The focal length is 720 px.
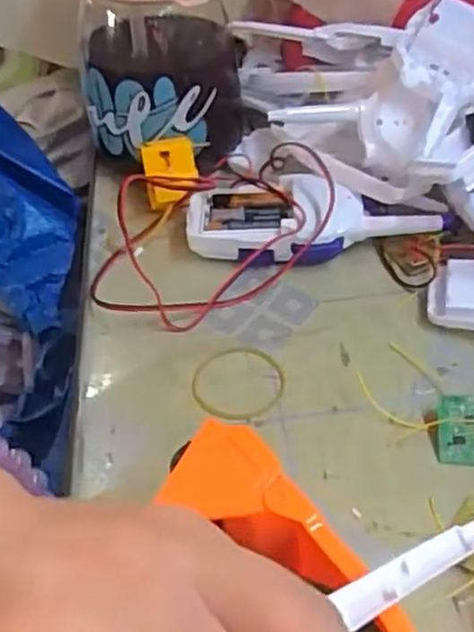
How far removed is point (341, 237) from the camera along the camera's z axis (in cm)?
43.3

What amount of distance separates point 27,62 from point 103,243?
0.320 meters

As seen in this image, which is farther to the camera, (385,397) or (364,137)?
(364,137)

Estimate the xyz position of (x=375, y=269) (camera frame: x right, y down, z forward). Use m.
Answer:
(0.087, -0.029, 0.443)

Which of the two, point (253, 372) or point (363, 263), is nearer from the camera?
point (253, 372)

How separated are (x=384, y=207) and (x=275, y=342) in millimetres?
120

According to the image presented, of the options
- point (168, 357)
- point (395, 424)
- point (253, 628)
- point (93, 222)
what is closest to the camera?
point (253, 628)

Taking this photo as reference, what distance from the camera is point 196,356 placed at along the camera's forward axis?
15.49 inches

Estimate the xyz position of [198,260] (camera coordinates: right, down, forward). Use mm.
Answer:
(-24, -36, 458)

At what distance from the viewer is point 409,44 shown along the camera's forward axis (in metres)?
0.453

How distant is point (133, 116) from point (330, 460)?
27.5 cm

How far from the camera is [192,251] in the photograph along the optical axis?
45.0cm

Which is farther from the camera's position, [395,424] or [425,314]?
[425,314]

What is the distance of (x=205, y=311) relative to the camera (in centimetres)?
42.2

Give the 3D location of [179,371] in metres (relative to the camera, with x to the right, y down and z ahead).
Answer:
(-0.030, 0.029, 0.384)

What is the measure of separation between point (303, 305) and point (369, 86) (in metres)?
0.164

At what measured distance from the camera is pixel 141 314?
16.50 inches

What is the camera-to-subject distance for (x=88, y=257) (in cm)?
47.7

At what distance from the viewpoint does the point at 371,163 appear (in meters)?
0.452

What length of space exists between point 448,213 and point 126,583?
0.358 m

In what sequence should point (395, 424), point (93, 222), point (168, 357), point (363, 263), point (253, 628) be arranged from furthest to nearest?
point (93, 222)
point (363, 263)
point (168, 357)
point (395, 424)
point (253, 628)

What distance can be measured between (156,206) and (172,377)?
153mm

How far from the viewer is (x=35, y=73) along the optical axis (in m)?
0.719
